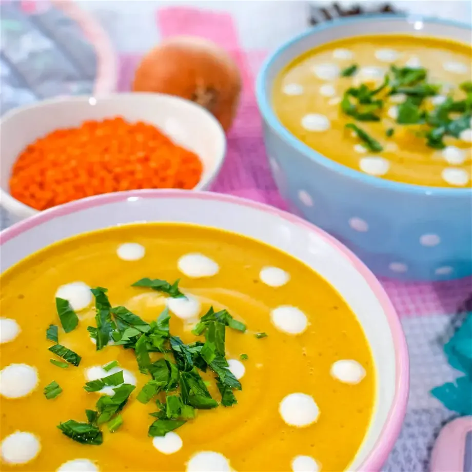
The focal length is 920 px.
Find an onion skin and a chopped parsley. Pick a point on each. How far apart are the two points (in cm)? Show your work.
Onion skin: pixel (193, 75), depth ≈ 45.0 cm
Chopped parsley: pixel (82, 432), depth ≈ 28.8 cm
Gap across the image ≈ 14.2 cm
Depth gap = 45.0 - 28.8 = 16.2 cm
Straight-line distance = sqrt(gap across the image^2 + depth gap^2) = sqrt(14.2^2 + 16.2^2) = 21.5 cm
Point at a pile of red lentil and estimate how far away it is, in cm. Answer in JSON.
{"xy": [100, 163], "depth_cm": 40.2}
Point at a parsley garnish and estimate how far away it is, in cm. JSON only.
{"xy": [160, 286], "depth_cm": 33.0}
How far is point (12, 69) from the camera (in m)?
0.483
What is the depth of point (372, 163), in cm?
36.9
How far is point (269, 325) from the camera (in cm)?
32.4
